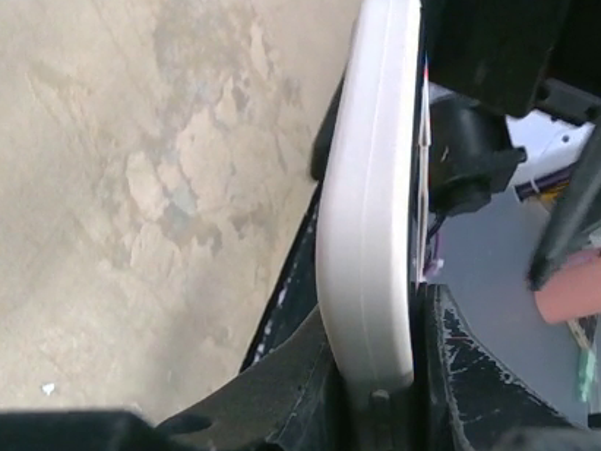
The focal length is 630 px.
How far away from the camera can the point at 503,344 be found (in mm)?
678

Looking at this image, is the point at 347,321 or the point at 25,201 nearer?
the point at 347,321

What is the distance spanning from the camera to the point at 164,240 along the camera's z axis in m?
0.412

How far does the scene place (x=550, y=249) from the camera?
0.143 meters

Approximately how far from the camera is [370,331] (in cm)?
8.7

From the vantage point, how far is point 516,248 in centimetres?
77.8

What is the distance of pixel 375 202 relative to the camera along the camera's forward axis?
0.085m

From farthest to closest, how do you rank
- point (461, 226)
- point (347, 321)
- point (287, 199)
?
point (461, 226), point (287, 199), point (347, 321)

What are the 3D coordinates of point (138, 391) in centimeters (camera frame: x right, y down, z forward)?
(-8.5, 9.0, 37.0)

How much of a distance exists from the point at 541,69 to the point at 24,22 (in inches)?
12.10

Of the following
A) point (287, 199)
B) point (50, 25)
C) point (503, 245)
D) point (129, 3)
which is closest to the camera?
point (50, 25)

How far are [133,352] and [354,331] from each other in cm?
30.9

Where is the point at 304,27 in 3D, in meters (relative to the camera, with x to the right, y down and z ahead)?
(0.005, -0.186, 0.593)

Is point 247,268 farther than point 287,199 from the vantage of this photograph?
No

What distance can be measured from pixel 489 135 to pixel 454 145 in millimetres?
29

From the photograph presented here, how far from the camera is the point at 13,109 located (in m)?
0.367

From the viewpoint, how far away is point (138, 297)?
0.388 meters

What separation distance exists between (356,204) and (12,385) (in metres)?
0.289

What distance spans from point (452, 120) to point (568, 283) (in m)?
0.391

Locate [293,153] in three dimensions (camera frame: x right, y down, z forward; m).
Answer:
(-0.004, -0.060, 0.527)

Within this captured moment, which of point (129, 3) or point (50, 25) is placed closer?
point (50, 25)

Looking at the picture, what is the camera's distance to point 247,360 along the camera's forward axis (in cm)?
42.9

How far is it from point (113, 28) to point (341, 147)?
37.9 cm
